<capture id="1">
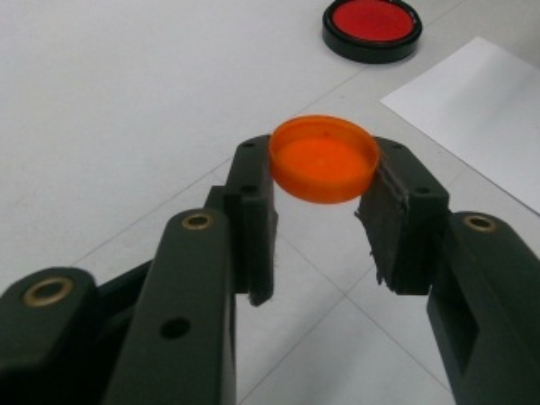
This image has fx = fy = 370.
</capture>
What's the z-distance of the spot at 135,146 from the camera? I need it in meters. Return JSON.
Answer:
{"result_m": 0.206}
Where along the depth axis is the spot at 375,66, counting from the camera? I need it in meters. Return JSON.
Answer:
{"result_m": 0.241}
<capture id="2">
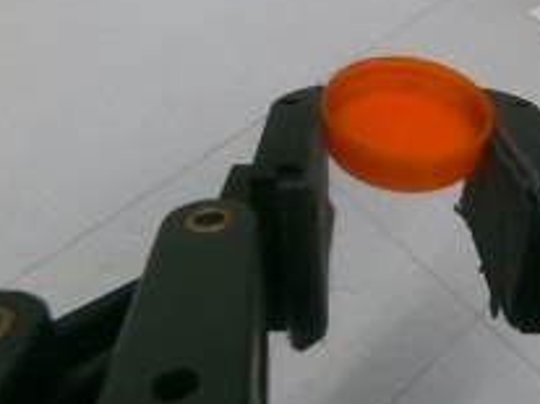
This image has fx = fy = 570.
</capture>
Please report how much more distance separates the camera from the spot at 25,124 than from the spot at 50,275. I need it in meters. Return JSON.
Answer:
{"result_m": 0.031}
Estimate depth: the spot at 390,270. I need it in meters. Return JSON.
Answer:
{"result_m": 0.155}
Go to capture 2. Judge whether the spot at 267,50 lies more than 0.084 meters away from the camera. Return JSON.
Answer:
{"result": true}
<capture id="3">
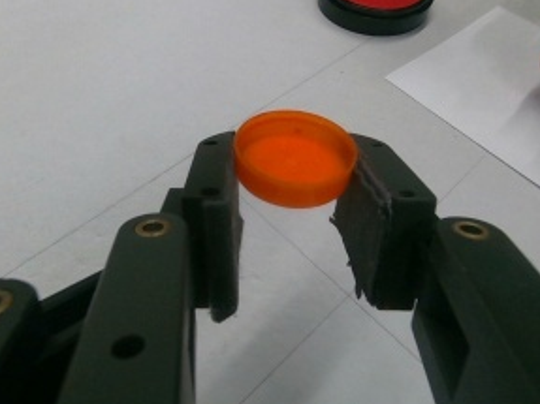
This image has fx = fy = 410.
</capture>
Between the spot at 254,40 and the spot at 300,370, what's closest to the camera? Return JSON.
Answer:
{"result": "spot at 300,370"}
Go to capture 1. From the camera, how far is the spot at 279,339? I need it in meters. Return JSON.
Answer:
{"result_m": 0.145}
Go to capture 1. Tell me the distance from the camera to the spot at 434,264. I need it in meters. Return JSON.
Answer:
{"result_m": 0.082}
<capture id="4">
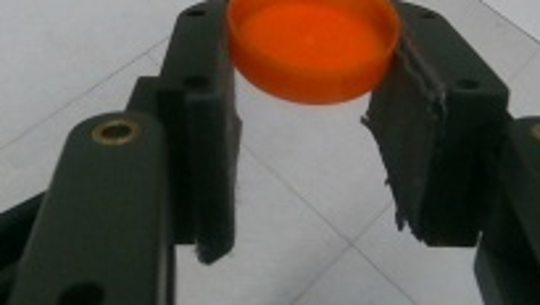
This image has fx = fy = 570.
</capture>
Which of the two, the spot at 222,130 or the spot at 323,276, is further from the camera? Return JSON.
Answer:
{"result": "spot at 323,276"}
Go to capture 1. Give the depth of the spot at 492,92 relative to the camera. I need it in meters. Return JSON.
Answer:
{"result_m": 0.223}
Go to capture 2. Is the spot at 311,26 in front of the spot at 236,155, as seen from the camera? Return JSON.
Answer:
{"result": false}
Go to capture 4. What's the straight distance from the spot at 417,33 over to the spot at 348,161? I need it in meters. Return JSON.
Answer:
{"result_m": 0.078}
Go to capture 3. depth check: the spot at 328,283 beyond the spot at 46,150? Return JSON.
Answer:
{"result": false}
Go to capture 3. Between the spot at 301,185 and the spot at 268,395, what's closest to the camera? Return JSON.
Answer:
{"result": "spot at 301,185"}
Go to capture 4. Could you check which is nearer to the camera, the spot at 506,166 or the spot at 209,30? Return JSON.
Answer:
{"result": "spot at 506,166"}
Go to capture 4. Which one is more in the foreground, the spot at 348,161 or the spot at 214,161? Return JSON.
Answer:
{"result": "spot at 214,161"}
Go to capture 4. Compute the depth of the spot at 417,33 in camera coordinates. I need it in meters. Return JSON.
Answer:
{"result_m": 0.099}
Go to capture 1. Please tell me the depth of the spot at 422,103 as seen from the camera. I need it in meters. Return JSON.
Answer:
{"result_m": 0.219}
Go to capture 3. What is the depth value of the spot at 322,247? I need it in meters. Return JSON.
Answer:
{"result_m": 0.163}
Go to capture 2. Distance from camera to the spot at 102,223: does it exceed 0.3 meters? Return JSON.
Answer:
{"result": false}
